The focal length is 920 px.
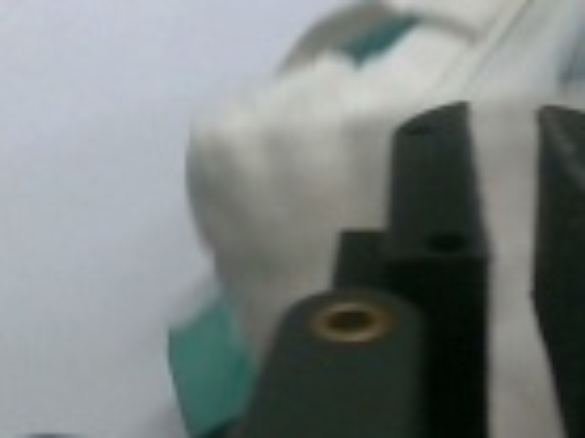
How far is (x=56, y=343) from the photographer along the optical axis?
1.002ft

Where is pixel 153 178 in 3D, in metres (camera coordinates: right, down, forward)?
(-0.050, -0.015, 0.355)

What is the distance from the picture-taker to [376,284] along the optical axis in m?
0.090

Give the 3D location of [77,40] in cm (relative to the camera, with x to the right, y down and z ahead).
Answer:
(-9.0, -7.7, 41.1)

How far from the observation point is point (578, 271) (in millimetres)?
86

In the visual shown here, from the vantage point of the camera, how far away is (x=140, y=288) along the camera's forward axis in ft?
1.052

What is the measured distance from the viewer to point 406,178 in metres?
0.098

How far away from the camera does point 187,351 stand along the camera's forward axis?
259 mm

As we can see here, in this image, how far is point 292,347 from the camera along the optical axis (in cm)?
7.4

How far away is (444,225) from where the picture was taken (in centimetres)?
8.8

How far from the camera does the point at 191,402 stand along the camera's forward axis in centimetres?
24.6
